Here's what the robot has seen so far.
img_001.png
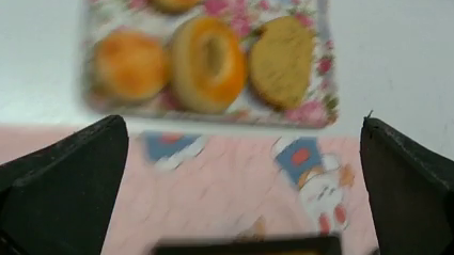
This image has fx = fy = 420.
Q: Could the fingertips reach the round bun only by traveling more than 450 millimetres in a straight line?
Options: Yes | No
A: No
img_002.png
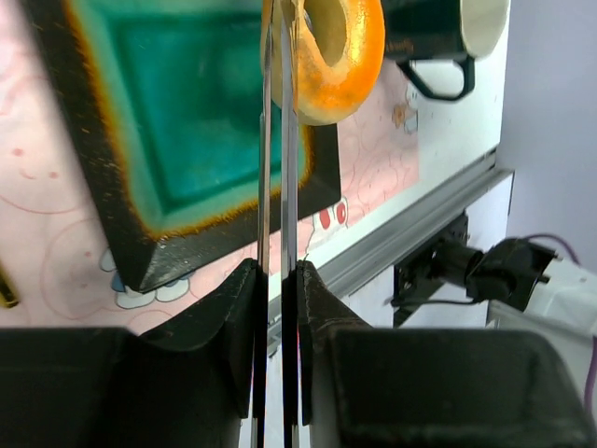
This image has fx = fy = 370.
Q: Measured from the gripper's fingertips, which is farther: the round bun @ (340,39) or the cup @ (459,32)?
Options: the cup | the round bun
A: the cup
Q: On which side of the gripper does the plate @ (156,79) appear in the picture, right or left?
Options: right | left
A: left
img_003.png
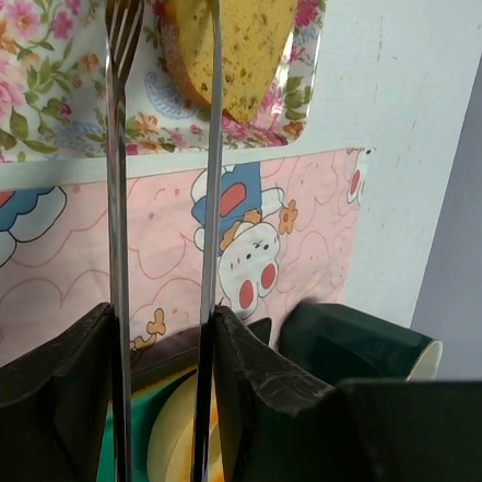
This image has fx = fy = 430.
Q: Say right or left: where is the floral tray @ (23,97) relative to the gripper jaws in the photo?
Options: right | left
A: left
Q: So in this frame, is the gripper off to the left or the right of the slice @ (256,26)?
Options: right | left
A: left
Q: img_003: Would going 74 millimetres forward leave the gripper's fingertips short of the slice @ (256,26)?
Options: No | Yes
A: Yes
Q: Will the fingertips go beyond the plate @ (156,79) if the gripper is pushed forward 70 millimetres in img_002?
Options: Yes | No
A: No
